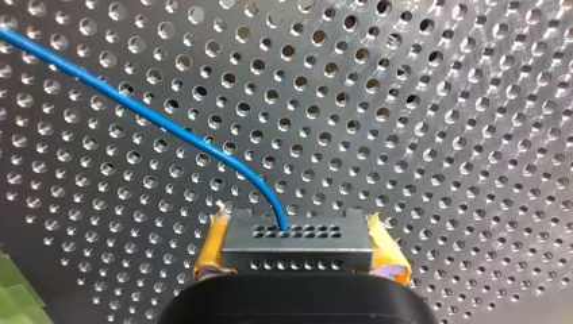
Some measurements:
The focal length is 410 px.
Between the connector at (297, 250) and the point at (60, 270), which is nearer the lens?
The connector at (297, 250)

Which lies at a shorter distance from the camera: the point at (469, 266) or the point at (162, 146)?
The point at (162, 146)

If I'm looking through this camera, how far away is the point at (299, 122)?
Roughly 263 mm

